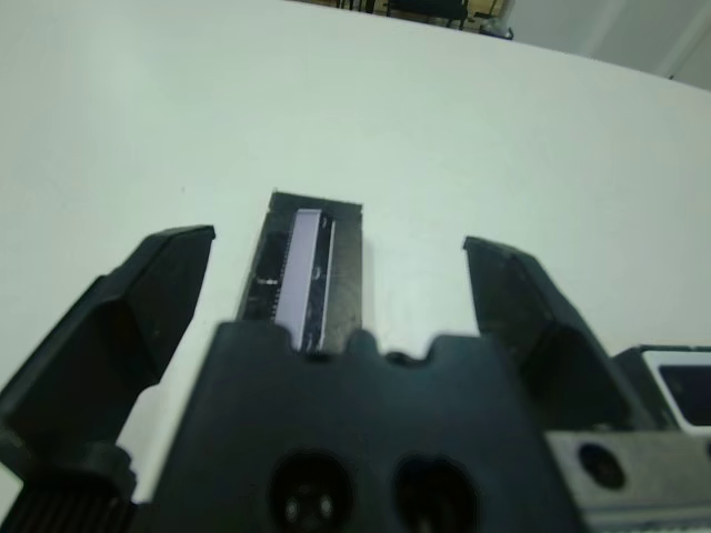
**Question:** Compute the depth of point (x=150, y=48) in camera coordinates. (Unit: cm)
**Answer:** I'd say 35.9 cm.

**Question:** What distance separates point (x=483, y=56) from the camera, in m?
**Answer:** Its depth is about 0.466 m.

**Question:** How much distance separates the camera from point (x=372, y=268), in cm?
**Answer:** 19.3 cm.

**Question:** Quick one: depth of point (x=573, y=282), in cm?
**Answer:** Somewhere near 21.2 cm.

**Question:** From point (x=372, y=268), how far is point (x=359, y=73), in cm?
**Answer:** Just about 28.0 cm.

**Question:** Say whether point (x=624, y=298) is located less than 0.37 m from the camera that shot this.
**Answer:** yes

